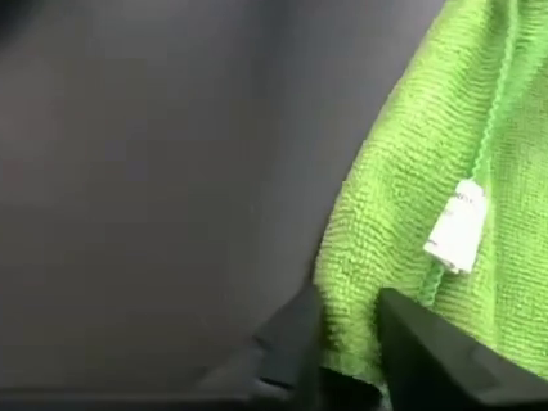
the depth at the white tag at pixel (457, 229)?
(A) 11.5 centimetres
(B) 6.6 centimetres
A
How broad is the white tag at pixel (457, 229)?
1.4 centimetres
